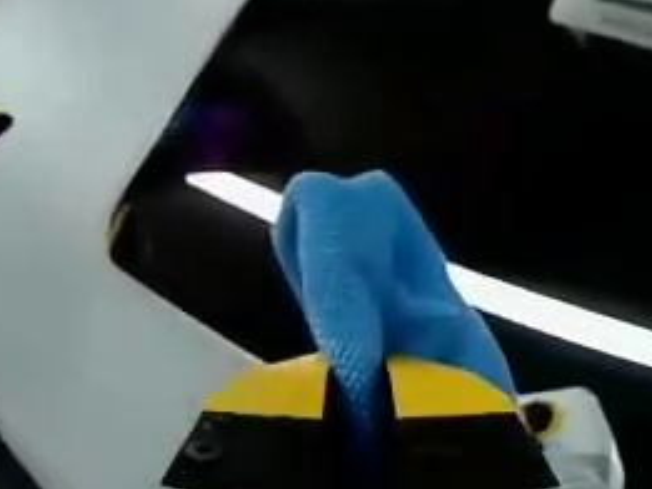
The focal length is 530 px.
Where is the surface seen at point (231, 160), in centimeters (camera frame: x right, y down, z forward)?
(-3.5, -3.0, 19.1)

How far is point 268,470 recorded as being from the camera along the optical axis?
79 millimetres

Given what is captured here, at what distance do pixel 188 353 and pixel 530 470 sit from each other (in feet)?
0.413

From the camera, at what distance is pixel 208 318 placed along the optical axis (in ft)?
0.564

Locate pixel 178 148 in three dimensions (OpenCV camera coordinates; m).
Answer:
(-0.060, -0.037, 0.204)

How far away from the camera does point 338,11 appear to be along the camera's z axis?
19.9 cm

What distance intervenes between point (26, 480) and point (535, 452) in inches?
7.83

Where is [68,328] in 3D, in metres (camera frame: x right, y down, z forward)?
(-0.104, 0.039, 0.197)

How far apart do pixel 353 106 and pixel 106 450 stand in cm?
15.6

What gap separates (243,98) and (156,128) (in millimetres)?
46

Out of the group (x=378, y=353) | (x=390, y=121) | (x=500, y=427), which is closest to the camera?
(x=500, y=427)

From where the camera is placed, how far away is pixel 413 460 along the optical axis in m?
0.080

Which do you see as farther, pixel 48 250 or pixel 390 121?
pixel 48 250

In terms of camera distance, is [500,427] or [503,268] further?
[503,268]

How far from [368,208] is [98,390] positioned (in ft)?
0.419

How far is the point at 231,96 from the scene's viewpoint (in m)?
0.204

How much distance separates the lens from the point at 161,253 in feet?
0.618

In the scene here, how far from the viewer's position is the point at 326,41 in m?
0.195

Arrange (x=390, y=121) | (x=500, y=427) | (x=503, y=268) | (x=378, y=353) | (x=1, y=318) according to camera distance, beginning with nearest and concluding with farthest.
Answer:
(x=500, y=427)
(x=378, y=353)
(x=503, y=268)
(x=390, y=121)
(x=1, y=318)

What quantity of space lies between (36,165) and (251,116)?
0.132 metres

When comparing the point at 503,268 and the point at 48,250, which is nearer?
the point at 503,268

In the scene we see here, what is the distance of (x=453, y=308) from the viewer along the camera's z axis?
12.4 centimetres

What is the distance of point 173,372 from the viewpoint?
6.84 inches
